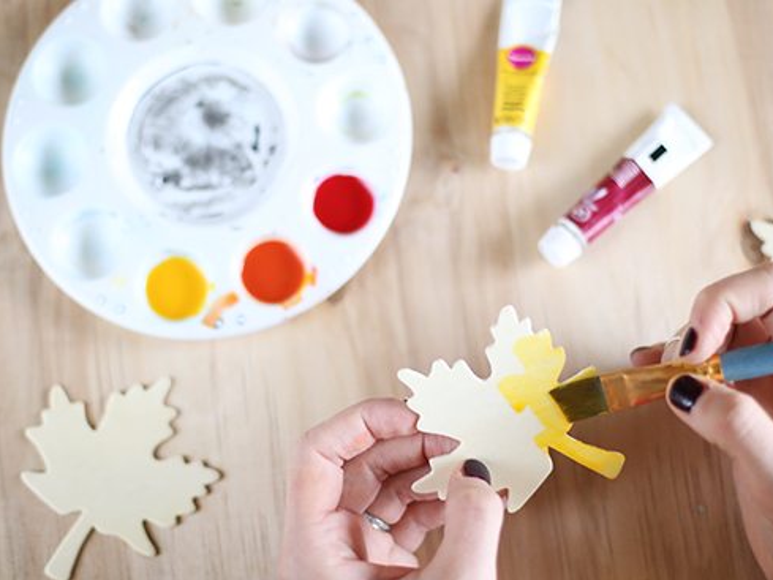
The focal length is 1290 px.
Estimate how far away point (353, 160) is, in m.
0.523
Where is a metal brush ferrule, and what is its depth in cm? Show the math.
Location: (652, 381)
Endpoints: (604, 392), (721, 364)
Apparent size = sqrt((721 - 604)^2 + (392 - 364)^2) = 120 px
Physical size: about 4.2 cm
Depth = focal length * physical size / apparent size = 1290 * 4.2 / 120 = 45.1 cm
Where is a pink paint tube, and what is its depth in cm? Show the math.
Location: (626, 184)
Endpoints: (546, 258), (694, 122)
Apparent size = sqrt((694 - 546)^2 + (258 - 122)^2) = 201 px
Physical size: about 8.0 cm
Depth = focal length * physical size / apparent size = 1290 * 8.0 / 201 = 51.3 cm
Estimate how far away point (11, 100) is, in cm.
53.5
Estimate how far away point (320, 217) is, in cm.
52.3
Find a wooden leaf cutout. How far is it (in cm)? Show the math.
Location: (501, 414)
Endpoints: (400, 370), (614, 476)
Apparent size = sqrt((614 - 400)^2 + (476 - 370)^2) = 239 px
Physical size: about 8.7 cm
Depth = focal length * physical size / apparent size = 1290 * 8.7 / 239 = 47.0 cm
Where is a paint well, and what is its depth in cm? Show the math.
Location: (49, 160)
Endpoints: (15, 177), (86, 143)
Apparent size = sqrt((86 - 15)^2 + (177 - 143)^2) = 79 px
Physical size: about 3.3 cm
Depth = focal length * physical size / apparent size = 1290 * 3.3 / 79 = 53.9 cm
